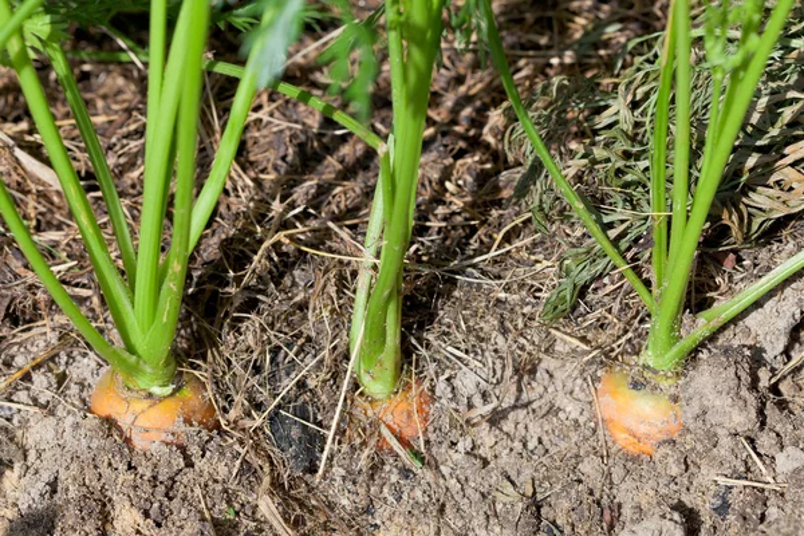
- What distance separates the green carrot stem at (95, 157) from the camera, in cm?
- Roughly 43.2 centimeters.
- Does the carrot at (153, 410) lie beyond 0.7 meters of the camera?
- No.
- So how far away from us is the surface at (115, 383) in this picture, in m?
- Roughly 0.459 meters.
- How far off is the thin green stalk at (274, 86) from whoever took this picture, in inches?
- Roughly 16.4 inches.
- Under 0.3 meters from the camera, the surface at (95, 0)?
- No.
